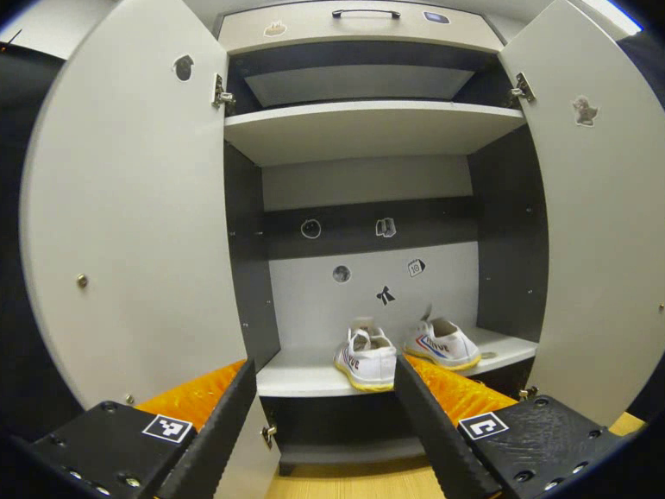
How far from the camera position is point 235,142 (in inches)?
15.66

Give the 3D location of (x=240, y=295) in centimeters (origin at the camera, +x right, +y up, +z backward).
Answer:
(-13.7, -7.9, -39.0)

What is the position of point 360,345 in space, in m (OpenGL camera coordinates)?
(0.041, -0.161, -0.382)

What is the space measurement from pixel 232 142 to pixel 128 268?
321 millimetres

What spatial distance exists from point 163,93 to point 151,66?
3.7cm

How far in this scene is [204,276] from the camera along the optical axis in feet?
0.879

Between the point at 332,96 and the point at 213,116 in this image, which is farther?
the point at 332,96

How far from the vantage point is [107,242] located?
0.445ft

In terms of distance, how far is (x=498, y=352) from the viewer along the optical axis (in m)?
0.361

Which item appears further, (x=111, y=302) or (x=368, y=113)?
(x=368, y=113)

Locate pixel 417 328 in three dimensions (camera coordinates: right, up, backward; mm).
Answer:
(147, -157, -448)

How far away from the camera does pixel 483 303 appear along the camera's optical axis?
54.1cm

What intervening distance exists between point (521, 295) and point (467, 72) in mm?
490

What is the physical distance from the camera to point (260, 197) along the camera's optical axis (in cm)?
56.9

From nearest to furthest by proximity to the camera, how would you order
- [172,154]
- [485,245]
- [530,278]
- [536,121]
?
[172,154], [536,121], [530,278], [485,245]

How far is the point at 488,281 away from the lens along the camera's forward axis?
0.517m

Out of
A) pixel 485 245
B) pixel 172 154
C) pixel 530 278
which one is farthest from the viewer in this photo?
pixel 485 245

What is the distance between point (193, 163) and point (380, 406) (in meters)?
0.595

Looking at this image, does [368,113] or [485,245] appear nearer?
[368,113]

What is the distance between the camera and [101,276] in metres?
0.129

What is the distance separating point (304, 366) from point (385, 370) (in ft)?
0.695

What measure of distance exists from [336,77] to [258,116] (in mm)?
231

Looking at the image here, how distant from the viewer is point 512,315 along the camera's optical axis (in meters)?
0.415
